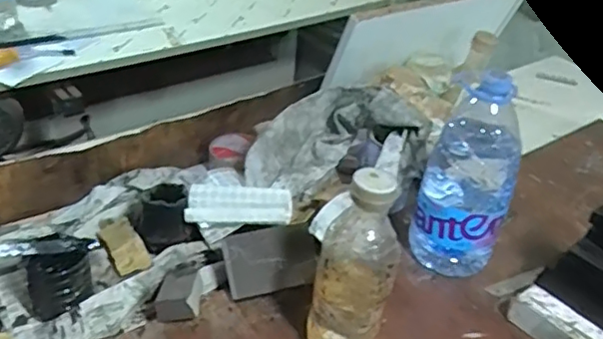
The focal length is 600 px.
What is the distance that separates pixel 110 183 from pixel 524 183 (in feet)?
1.922

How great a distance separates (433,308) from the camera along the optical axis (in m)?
0.691

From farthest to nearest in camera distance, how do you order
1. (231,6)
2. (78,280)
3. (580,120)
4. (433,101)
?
(231,6)
(580,120)
(433,101)
(78,280)

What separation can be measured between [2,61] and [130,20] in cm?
27.0

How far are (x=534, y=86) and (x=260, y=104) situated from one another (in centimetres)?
62.2

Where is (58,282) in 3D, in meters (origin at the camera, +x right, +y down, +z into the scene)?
(-0.246, 0.114, 0.609)

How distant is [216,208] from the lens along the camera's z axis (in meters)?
0.709

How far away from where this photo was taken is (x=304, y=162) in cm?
81.7

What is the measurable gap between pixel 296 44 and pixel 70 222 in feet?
3.901

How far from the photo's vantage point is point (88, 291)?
0.626 metres

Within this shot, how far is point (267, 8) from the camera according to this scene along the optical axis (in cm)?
135.2

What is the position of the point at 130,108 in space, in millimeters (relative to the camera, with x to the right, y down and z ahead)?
(-458, -164, 1613)

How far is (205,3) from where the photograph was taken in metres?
1.312

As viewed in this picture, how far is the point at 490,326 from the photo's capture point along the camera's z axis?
2.218ft

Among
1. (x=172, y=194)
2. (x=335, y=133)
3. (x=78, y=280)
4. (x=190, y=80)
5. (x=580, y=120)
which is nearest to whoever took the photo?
(x=78, y=280)

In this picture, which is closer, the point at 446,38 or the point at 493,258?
the point at 493,258

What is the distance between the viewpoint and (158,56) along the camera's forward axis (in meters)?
1.148

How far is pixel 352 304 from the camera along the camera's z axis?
22.30 inches

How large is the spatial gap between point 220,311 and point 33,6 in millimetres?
812

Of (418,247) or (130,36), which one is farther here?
(130,36)

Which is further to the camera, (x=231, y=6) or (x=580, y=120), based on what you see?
(x=231, y=6)

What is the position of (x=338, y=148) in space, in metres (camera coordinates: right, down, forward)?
(0.052, -0.030, 0.842)

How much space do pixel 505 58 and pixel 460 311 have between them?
81.9 centimetres
